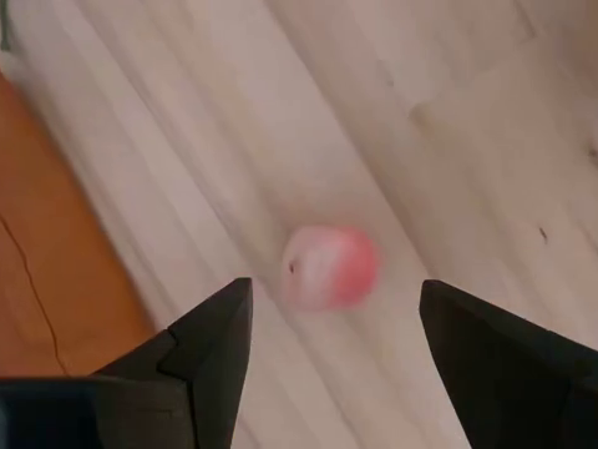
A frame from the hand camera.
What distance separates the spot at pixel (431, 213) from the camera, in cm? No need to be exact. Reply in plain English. Somewhere near 15 cm.
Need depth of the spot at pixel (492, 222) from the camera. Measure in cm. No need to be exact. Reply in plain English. Roughly 15 cm from the viewpoint.
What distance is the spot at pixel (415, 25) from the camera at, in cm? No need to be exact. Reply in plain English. Depth: 14 cm.
